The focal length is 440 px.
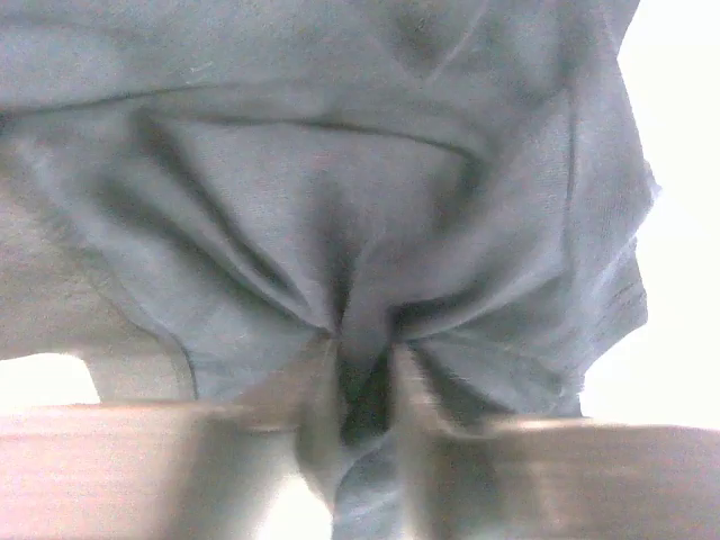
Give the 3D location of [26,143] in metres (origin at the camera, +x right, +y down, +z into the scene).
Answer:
(-0.097, -0.038, 0.123)

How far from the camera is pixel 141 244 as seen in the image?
0.427 ft

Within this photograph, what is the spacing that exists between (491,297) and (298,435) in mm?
82

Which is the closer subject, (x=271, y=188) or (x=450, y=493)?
(x=450, y=493)

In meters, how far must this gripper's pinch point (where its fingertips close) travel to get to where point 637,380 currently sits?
0.103

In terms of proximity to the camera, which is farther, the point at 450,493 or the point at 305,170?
the point at 305,170

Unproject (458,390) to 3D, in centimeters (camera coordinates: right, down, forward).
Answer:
(1.8, 2.3, 9.0)

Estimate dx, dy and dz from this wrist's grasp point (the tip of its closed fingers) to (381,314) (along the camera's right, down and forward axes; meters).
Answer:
(0.005, -0.007, -0.020)

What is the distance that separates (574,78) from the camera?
0.115 meters

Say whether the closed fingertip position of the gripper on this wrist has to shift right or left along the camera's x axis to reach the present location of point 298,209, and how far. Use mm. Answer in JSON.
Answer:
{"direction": "left", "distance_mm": 18}

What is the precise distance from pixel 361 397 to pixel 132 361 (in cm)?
7.8

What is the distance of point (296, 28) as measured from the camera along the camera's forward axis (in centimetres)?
10.8

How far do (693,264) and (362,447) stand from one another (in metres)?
0.119

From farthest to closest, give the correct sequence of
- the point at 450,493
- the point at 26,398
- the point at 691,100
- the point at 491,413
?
the point at 26,398
the point at 691,100
the point at 491,413
the point at 450,493

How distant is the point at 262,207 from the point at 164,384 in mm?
70

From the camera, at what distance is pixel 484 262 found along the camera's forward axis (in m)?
0.129

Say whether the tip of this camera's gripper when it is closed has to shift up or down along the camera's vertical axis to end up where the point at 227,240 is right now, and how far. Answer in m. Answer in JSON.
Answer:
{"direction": "up", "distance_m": 0.029}

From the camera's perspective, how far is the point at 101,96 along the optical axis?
0.121 meters

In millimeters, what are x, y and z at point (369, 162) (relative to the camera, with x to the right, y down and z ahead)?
(0, -32, 124)

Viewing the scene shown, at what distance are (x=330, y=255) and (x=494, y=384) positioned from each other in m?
0.069

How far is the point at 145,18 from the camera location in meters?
0.109

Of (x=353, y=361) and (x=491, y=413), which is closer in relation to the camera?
(x=491, y=413)

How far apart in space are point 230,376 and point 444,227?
0.277 ft

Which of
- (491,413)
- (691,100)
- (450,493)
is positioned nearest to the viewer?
(450,493)

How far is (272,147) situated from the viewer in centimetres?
12.1

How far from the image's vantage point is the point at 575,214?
0.414 ft

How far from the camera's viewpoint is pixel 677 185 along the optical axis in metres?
0.130
